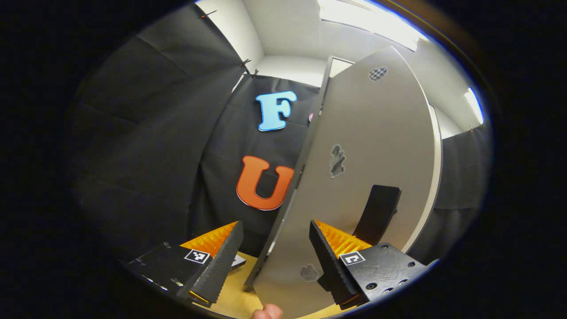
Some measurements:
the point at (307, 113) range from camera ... 84 cm.
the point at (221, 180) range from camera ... 73 cm.
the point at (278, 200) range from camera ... 74 cm.
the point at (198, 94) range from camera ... 56 cm.
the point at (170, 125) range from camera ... 47 cm.
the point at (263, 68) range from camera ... 140 cm.
